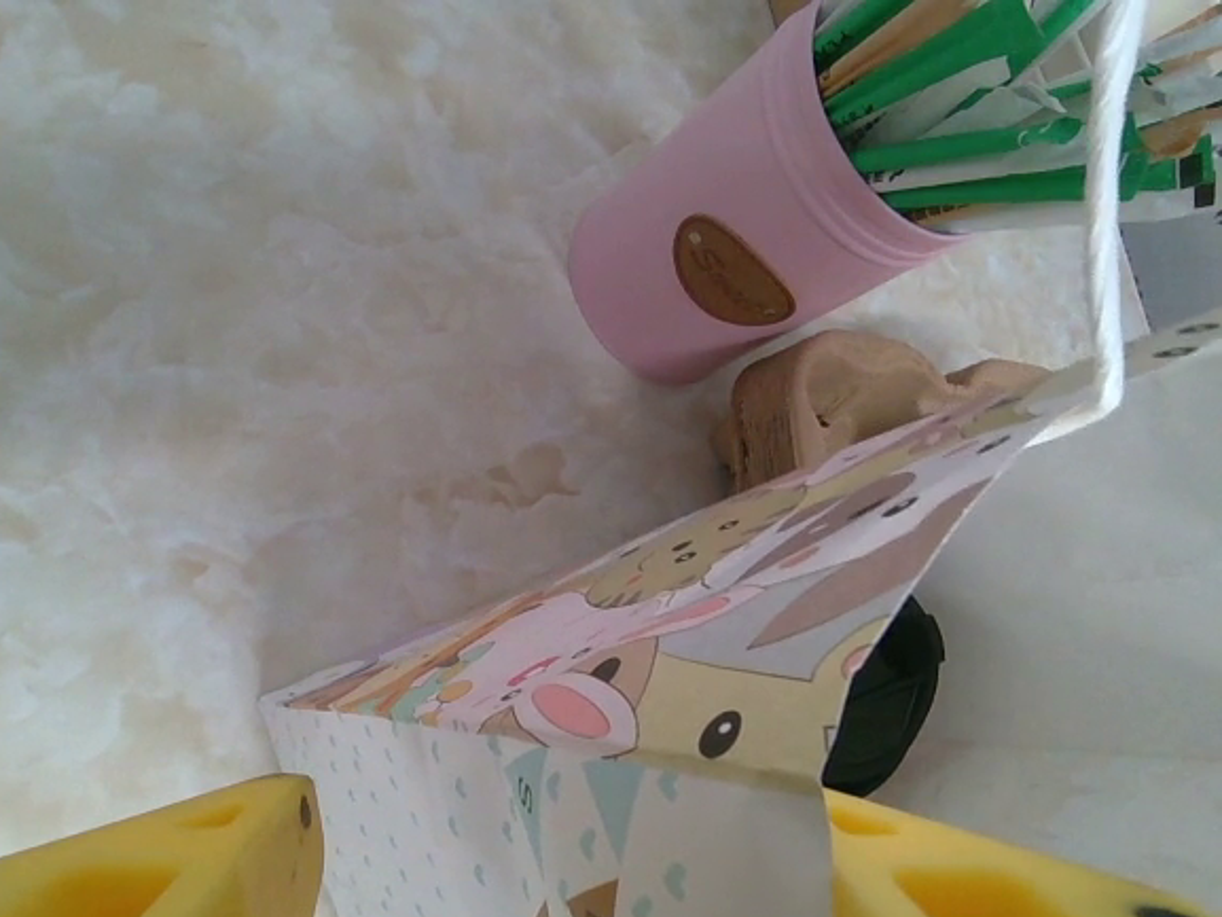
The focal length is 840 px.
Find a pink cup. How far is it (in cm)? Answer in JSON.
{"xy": [744, 231], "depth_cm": 31.0}
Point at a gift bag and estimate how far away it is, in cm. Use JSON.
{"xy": [570, 793], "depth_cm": 9.7}
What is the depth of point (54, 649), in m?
0.276
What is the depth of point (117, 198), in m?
0.313
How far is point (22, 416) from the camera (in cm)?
28.4
